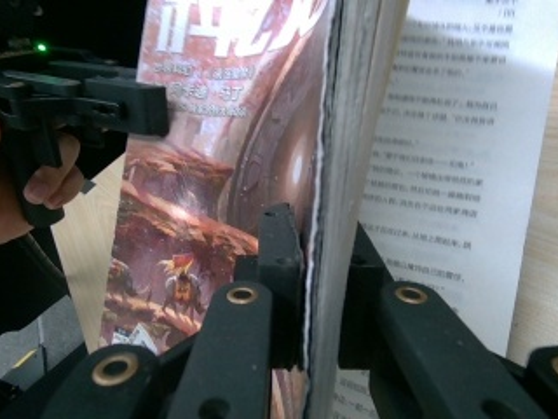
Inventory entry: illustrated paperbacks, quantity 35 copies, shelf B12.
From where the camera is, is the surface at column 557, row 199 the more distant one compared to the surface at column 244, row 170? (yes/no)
Yes
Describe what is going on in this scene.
A black gripper is closed around part of an open book or magazine with a colorful, reddish illustrated cover, and a page of printed text shows on the right. On the left, a hand holds another black device. A light wood-colored surface is visible behind them.
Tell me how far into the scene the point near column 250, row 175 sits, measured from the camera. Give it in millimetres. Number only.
159
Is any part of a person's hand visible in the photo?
Yes, part of a hand is visible on the left.
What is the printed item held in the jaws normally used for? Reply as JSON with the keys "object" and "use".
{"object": "book or magazine", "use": "reading"}
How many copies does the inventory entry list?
35 copies
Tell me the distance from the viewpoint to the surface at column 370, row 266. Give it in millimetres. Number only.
76
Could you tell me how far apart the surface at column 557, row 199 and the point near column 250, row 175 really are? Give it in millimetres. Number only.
154
